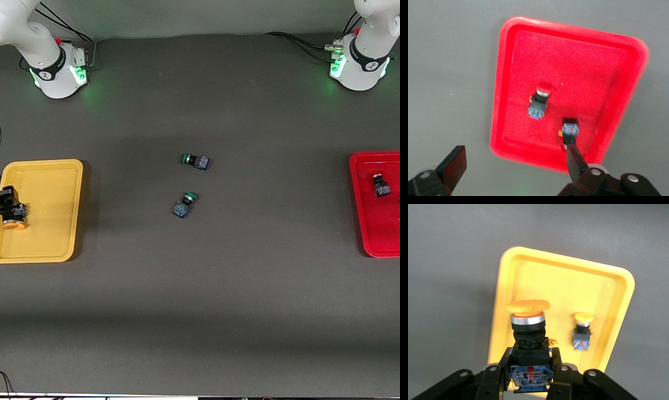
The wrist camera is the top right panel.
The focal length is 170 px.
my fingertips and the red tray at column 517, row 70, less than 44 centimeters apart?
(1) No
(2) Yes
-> 2
